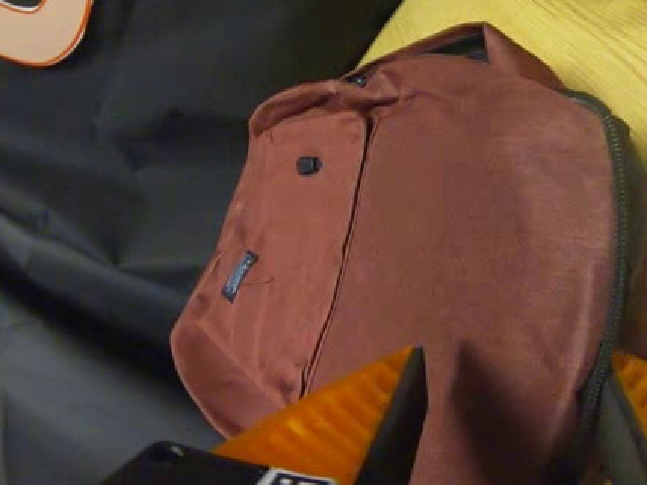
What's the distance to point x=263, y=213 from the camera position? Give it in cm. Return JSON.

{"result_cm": 39.5}

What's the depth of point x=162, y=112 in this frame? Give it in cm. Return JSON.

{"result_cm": 66.4}

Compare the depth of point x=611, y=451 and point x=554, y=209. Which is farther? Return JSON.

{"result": "point x=554, y=209"}

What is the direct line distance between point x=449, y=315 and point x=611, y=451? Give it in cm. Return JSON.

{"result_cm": 8.6}

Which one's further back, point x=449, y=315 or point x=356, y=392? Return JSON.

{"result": "point x=449, y=315"}

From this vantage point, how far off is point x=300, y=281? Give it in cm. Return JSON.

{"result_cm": 30.5}

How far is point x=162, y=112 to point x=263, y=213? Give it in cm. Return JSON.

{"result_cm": 37.6}

